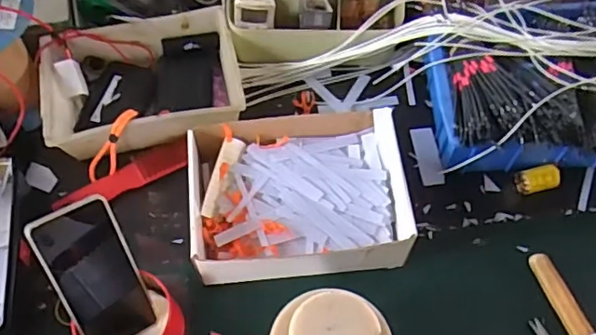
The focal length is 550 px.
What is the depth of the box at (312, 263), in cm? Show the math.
Edge pixels: (188, 206), (407, 185)
Physical size ≈ 26.1 cm
Apparent size = √((407 - 188)² + (206 - 185)²) = 220 px
Distance from the camera = focal length · physical size / apparent size = 550 · 26.1 / 220 = 65.2 cm
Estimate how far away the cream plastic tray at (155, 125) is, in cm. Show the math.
Edge pixels: (40, 106), (239, 67)
Physical size ≈ 26.5 cm
Apparent size = √((239 - 40)² + (106 - 67)²) = 203 px
Distance from the camera = focal length · physical size / apparent size = 550 · 26.5 / 203 = 71.8 cm
